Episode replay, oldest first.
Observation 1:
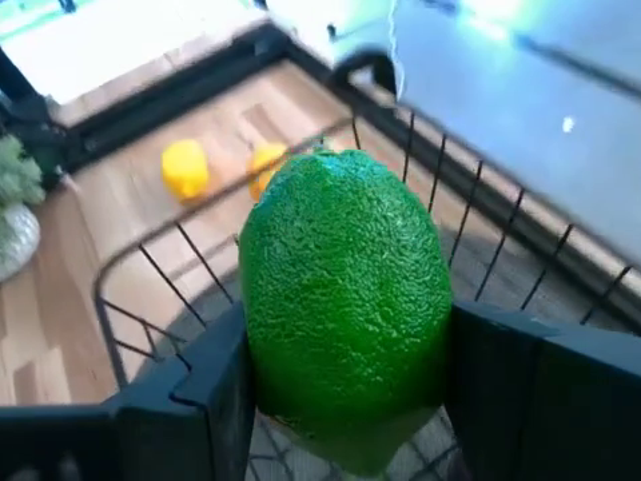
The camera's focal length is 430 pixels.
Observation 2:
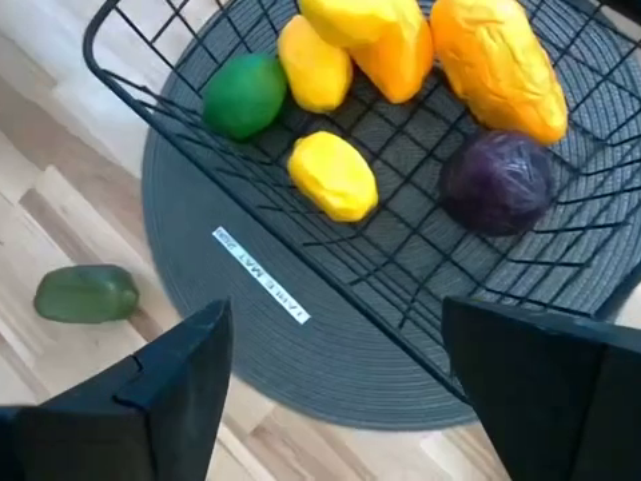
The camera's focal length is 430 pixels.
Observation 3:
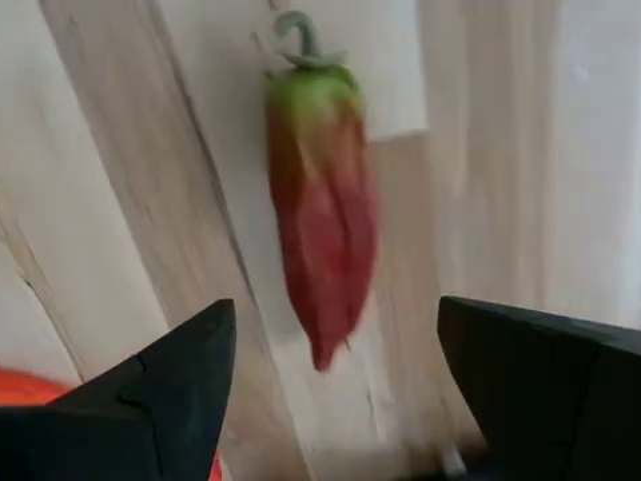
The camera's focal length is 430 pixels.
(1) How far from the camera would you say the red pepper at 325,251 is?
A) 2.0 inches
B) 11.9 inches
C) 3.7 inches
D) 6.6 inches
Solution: D)
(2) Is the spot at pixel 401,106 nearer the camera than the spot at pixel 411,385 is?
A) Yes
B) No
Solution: A)
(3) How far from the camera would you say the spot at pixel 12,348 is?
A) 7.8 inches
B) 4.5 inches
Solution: A)
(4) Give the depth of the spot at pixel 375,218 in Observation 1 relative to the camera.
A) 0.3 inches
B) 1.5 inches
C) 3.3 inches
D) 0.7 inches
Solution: C)
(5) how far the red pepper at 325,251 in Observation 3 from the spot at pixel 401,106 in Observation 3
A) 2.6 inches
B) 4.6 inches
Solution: A)
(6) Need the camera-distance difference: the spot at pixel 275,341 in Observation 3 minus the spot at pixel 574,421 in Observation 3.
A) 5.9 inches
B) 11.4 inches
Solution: A)
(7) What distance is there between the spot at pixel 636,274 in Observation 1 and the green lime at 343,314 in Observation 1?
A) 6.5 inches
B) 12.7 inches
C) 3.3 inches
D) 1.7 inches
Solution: B)
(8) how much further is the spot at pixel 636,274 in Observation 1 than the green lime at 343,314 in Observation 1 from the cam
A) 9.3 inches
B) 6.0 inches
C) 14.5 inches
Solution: A)
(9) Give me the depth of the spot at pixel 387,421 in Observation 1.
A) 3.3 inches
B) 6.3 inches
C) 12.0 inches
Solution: A)
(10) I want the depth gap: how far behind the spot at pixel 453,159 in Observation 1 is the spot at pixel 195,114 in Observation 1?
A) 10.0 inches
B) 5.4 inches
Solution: B)
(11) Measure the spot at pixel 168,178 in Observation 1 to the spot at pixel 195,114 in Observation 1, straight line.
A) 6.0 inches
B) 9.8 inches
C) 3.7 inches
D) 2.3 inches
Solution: A)
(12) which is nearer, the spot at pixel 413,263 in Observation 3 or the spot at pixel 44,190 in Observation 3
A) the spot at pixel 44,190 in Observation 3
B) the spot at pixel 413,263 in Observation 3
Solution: A)
